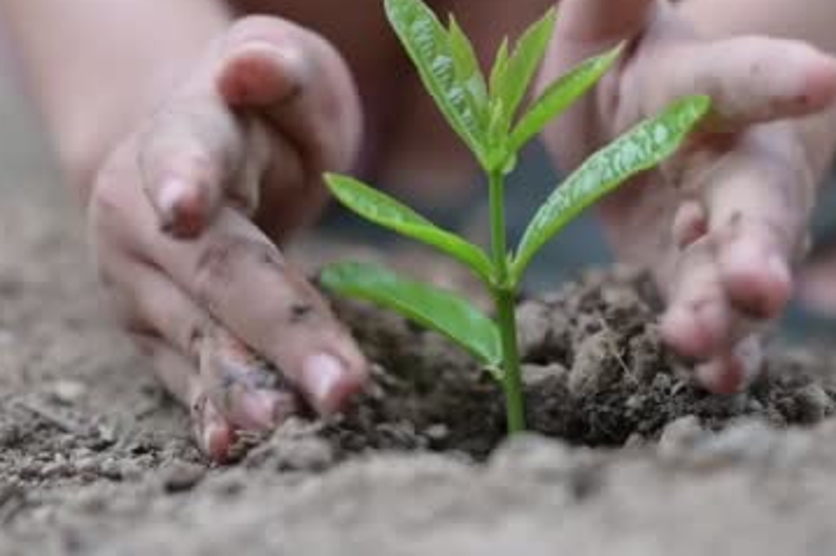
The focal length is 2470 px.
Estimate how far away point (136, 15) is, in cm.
72.4
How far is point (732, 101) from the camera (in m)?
0.55
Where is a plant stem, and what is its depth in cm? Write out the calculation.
Location: (504, 305)
Opposite edges: (492, 173), (515, 431)
Size in pixels = sqrt((515 - 492)^2 + (431 - 173)^2) = 259 px
Actual size ≈ 5.8 cm
Distance from the camera = focal length * actual size / size in pixels = 2470 * 5.8 / 259 = 55.3 cm
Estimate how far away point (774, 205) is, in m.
0.55
